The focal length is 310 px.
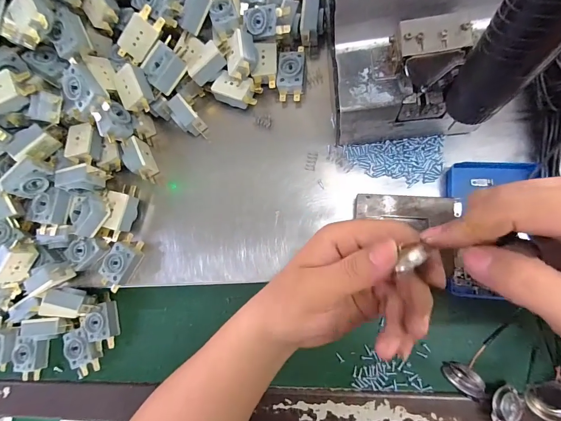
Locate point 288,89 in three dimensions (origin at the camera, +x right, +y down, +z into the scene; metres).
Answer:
(0.008, -0.122, 0.319)

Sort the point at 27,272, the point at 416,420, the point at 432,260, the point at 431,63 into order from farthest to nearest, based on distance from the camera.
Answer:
1. the point at 27,272
2. the point at 416,420
3. the point at 431,63
4. the point at 432,260

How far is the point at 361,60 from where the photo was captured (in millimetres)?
236

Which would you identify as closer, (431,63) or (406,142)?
(431,63)

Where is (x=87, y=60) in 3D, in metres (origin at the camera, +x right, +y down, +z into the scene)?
(-0.185, -0.144, 0.302)

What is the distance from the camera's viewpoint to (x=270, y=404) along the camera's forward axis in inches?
11.99

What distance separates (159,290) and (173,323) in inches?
1.54

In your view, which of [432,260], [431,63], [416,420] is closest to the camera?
[432,260]

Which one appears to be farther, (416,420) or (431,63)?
(416,420)

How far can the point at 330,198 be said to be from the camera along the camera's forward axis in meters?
0.30

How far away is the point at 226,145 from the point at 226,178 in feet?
0.12

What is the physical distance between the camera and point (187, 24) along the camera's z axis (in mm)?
316

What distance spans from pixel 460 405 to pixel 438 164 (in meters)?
0.21

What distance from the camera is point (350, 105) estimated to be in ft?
0.76

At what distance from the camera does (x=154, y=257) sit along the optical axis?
0.33m

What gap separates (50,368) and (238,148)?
326 millimetres

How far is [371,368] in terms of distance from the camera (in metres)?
0.29

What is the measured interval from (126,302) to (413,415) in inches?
12.16

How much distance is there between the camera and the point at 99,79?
30.6cm

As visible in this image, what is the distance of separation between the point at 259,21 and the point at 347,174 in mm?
170

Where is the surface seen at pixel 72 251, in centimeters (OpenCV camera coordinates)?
(-21.2, 4.1, 32.1)

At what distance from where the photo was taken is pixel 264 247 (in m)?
0.31
